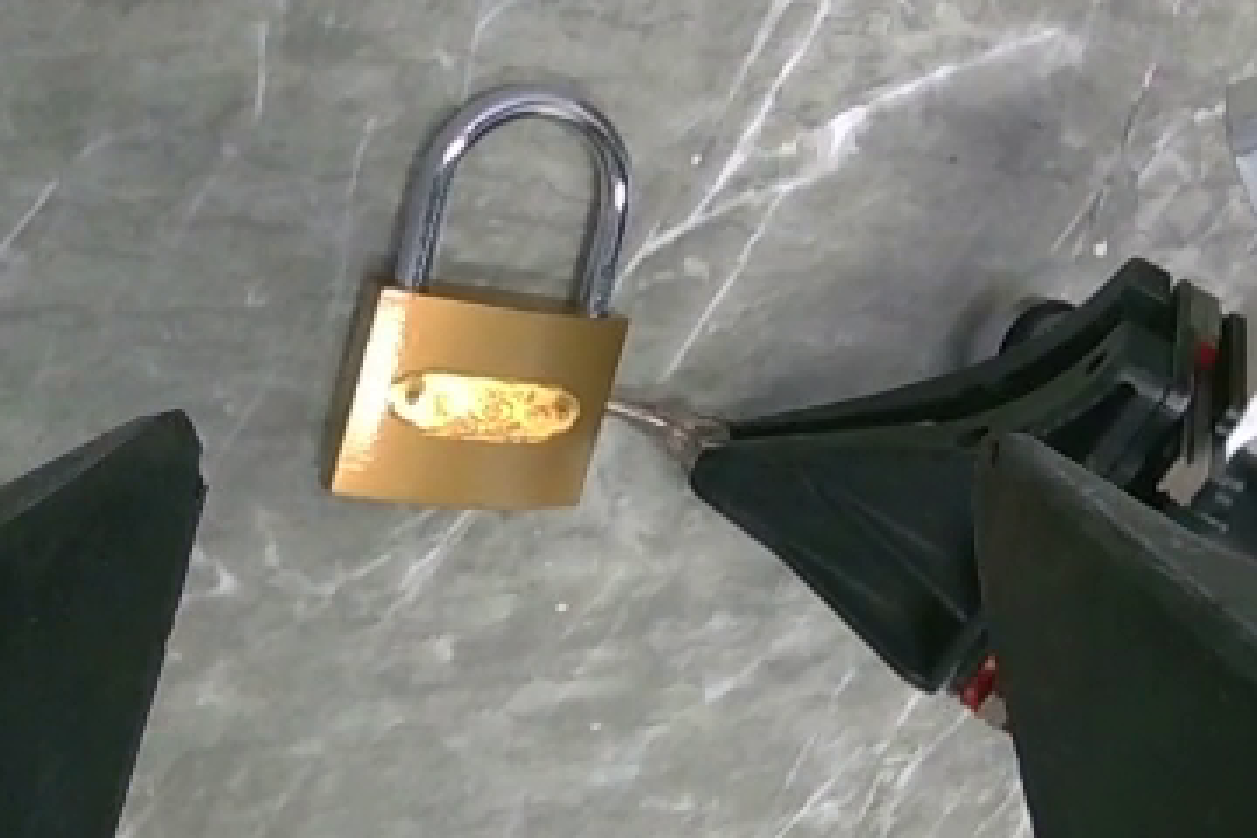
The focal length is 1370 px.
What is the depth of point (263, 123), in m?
0.288
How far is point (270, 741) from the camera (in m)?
0.336
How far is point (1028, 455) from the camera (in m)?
0.136
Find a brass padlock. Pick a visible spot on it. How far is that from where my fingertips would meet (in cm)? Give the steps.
Where the fingertips would meet: at (583, 457), depth ≈ 14.9 cm
Brass padlock: at (483, 389), depth ≈ 31.6 cm
Ahead = object depth - fingertip depth = 31.6 - 14.9 = 16.7 cm
Right of the fingertips ≈ -3.0 cm
Down from the fingertips ≈ 0.4 cm
Distance = √(ahead² + right² + down²) = √(16.7² + (-3.0)² + 0.4²) = 17.0 cm
